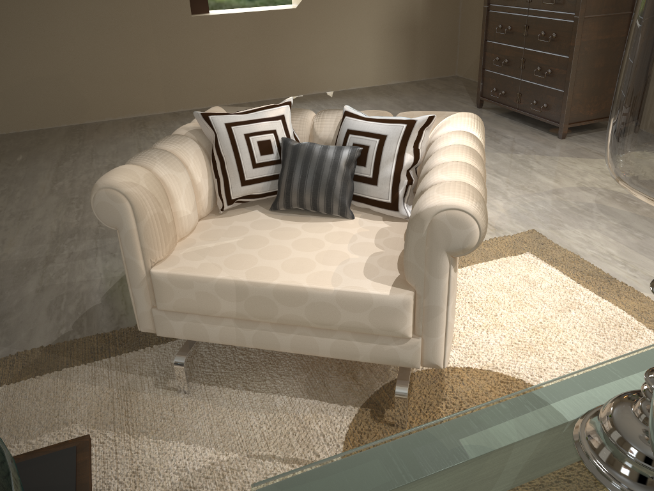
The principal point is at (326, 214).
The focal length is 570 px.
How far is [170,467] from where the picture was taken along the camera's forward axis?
1165mm

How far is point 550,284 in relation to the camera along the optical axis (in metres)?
1.74

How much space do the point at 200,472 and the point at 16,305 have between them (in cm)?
97

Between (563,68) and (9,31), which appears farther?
(9,31)

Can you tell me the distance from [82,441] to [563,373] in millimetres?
1081

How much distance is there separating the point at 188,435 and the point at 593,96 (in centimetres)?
270

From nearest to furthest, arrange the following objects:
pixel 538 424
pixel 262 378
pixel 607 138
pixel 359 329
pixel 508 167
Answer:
pixel 607 138 < pixel 359 329 < pixel 262 378 < pixel 508 167 < pixel 538 424

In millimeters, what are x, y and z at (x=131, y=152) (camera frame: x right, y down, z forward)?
(-1077, -345, 3113)

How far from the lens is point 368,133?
4.67ft

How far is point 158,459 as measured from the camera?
1.19 m

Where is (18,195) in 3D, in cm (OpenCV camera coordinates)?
(-142, -9, 260)

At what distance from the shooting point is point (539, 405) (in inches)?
295

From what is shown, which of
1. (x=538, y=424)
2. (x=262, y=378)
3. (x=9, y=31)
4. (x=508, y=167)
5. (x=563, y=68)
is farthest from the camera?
(x=538, y=424)

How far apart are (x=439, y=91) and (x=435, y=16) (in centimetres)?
64

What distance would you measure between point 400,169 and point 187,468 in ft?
2.68

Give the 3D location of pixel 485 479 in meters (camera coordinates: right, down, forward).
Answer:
(1.99, 3.33, 7.12)

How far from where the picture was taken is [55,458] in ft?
3.32

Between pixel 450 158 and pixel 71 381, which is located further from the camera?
pixel 71 381

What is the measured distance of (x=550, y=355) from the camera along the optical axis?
144 centimetres

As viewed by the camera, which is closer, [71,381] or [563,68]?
[71,381]

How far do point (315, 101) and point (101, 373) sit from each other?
2.87m

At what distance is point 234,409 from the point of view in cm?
131

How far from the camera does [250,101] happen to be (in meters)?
4.05
